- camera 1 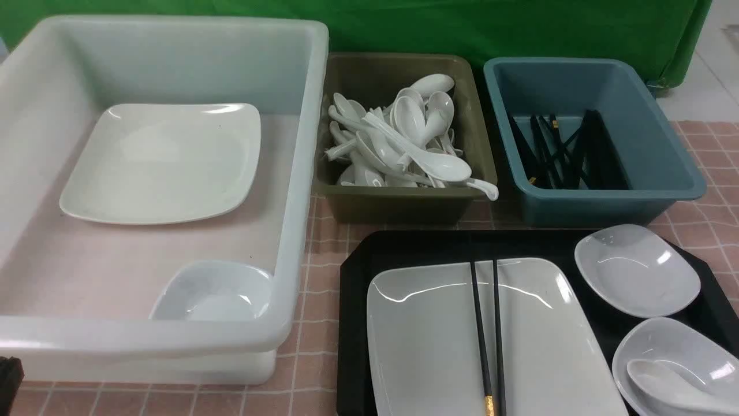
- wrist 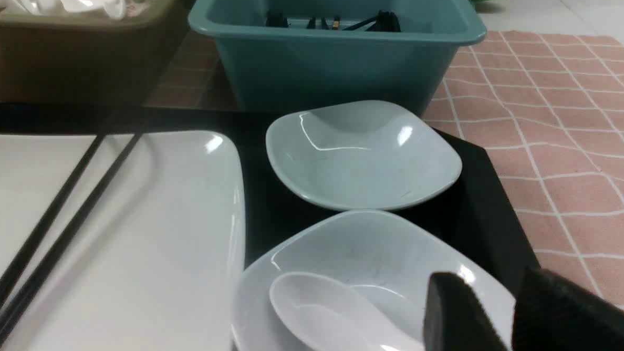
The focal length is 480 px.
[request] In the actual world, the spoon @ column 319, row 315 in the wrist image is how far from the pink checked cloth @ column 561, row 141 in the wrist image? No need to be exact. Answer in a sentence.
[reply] I'd say 293 millimetres.
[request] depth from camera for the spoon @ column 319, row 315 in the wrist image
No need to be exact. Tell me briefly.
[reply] About 262 millimetres.
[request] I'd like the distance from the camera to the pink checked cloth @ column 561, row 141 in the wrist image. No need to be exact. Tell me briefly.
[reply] 425 millimetres or so.
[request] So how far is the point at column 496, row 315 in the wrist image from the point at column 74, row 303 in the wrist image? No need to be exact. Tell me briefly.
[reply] 221 millimetres or so.
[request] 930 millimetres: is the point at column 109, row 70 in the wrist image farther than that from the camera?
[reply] No.
